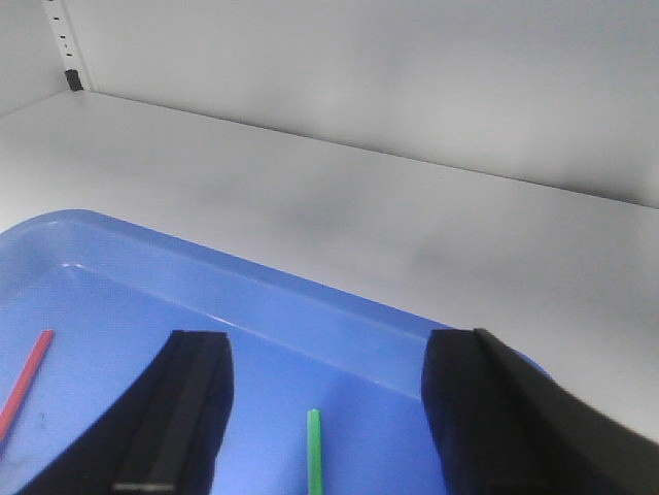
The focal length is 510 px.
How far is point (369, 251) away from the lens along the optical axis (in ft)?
1.103

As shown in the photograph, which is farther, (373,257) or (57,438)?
(373,257)

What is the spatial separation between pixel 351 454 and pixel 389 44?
30.2 centimetres

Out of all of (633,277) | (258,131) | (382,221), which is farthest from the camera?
(258,131)

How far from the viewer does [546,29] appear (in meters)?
0.340

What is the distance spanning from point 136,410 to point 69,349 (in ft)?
0.718

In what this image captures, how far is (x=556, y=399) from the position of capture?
0.276ft

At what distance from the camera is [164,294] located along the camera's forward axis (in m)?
0.303

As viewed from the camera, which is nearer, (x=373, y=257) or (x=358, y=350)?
(x=358, y=350)

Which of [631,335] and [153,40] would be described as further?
[153,40]

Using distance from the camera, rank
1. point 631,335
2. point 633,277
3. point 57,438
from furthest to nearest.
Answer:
point 633,277, point 631,335, point 57,438

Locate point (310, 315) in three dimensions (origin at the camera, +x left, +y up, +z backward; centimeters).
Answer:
(0.9, -4.2, -25.9)

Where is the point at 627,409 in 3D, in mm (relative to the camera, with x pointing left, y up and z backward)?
(-137, -82, -236)

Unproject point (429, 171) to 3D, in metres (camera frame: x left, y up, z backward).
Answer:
(-0.083, 0.049, -0.416)

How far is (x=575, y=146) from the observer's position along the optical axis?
37.2 centimetres

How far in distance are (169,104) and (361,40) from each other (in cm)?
25.2

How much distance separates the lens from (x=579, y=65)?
1.122ft

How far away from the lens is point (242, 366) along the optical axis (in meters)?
0.261

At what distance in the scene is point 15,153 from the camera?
19.10 inches

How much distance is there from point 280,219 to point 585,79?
0.229 metres

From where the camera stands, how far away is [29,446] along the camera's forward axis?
23.2cm

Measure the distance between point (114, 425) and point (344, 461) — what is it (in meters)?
0.157

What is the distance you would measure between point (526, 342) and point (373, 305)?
87 millimetres
